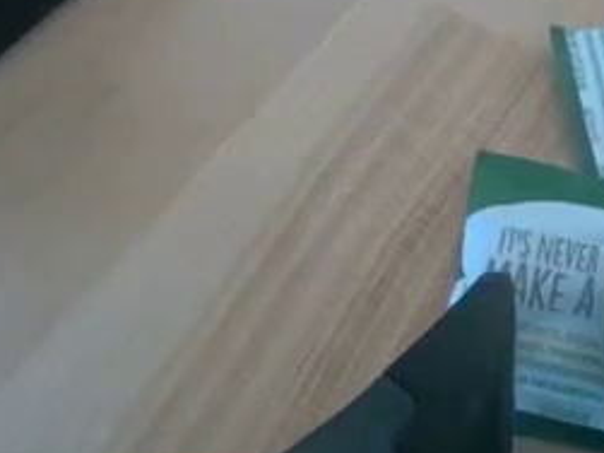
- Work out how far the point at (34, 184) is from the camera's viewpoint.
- approximately 12.9 centimetres
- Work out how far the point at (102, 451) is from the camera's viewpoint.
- approximately 10.9 centimetres
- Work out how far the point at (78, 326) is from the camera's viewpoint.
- approximately 11.7 centimetres
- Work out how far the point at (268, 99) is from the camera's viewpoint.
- approximately 12.8 centimetres
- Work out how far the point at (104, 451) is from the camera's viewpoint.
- approximately 10.9 centimetres
